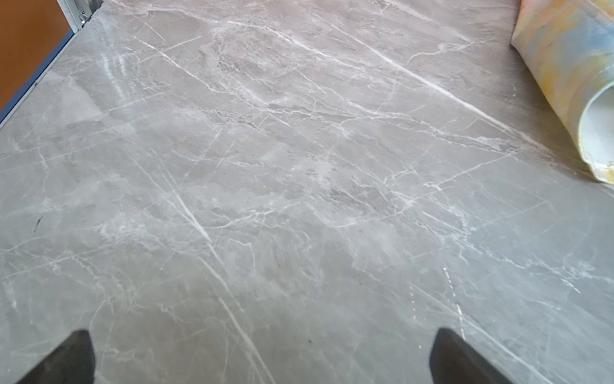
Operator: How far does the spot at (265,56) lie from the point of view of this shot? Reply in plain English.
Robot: The depth is 29.8 centimetres.
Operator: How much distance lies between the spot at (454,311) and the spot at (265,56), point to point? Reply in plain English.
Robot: approx 22.9 centimetres
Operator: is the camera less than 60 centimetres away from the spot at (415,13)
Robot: Yes.
